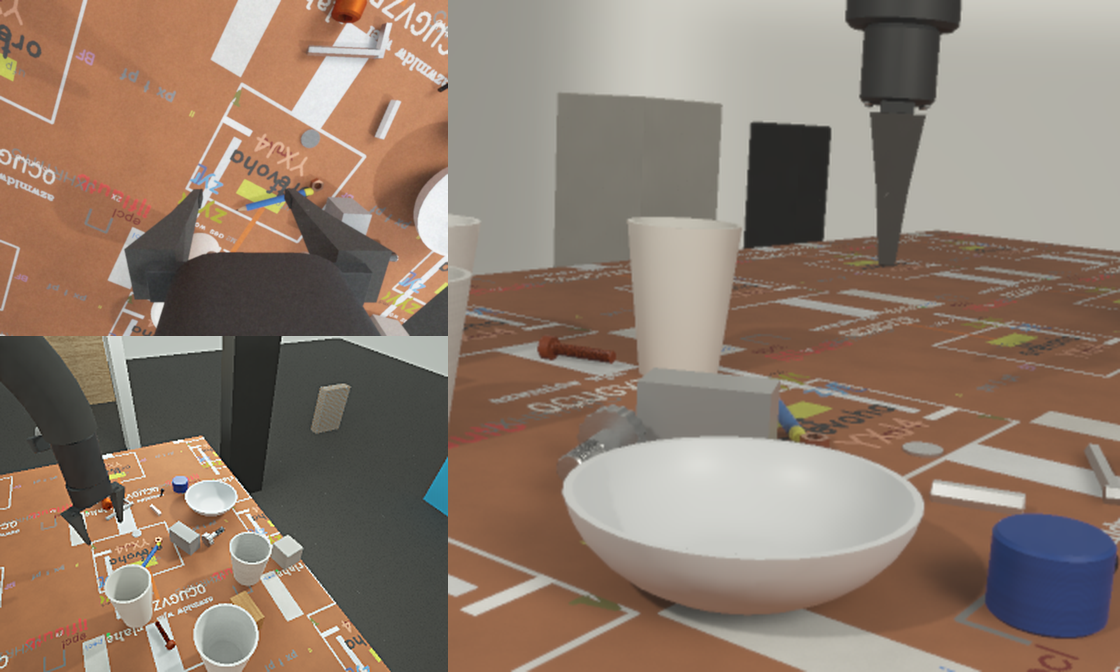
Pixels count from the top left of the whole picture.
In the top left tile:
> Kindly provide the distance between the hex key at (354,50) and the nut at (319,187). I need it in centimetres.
14
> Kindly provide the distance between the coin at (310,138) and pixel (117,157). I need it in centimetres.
22
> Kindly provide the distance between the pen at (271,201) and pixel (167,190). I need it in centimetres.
13
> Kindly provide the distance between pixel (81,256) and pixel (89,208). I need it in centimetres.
8
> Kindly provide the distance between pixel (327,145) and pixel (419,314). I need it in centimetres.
213
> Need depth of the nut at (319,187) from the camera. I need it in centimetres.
25
